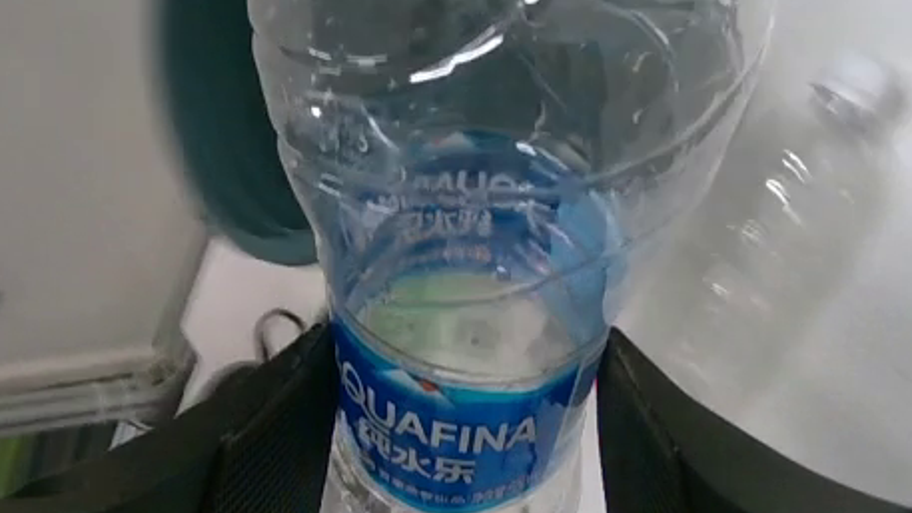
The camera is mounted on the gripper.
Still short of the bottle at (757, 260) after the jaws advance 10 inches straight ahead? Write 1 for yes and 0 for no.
0
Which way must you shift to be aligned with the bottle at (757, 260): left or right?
Looks like right.
